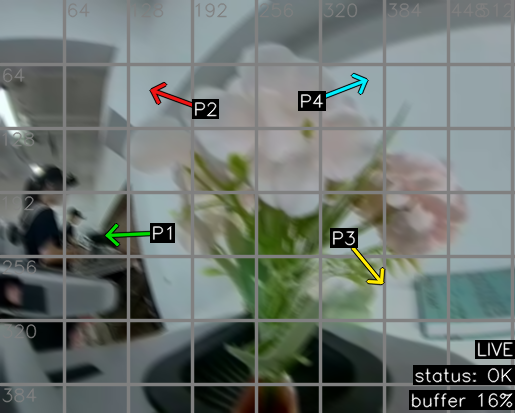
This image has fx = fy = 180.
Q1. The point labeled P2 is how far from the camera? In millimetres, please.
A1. 777 millimetres

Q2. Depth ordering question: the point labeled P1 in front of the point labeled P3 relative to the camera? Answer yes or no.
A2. no

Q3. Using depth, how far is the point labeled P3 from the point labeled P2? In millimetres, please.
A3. 1190 millimetres

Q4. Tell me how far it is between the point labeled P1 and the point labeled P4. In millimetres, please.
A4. 3481 millimetres

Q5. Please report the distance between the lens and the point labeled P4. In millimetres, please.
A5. 358 millimetres

